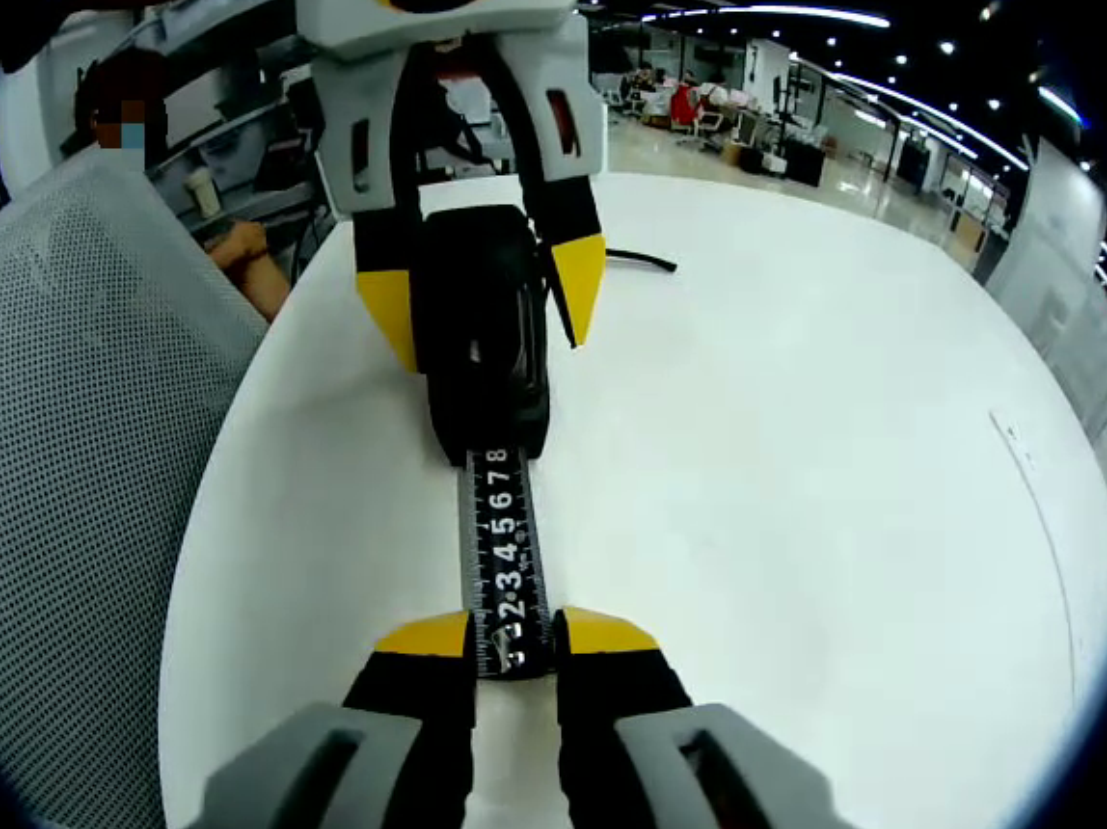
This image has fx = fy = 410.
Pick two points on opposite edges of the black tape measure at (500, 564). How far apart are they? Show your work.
True span: about 2.4 cm
Edge pixels: (466, 570), (538, 559)
Span in the image = sqrt((538 - 466)^2 + (570 - 559)^2) = 73 px
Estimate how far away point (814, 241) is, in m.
0.343
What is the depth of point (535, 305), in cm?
13.5
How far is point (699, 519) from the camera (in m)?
0.148
